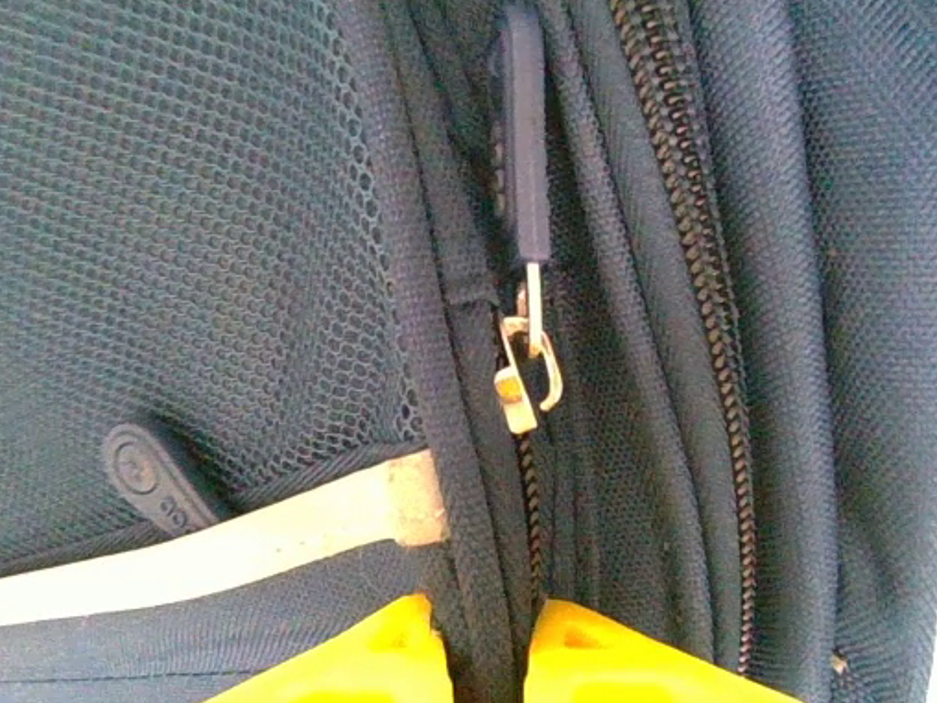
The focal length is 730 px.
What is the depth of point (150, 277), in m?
0.092
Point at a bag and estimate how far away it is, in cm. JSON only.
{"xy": [194, 170], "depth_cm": 8.5}
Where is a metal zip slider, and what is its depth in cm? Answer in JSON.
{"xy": [519, 58], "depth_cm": 8.0}
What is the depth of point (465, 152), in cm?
8.9
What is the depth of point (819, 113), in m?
0.093
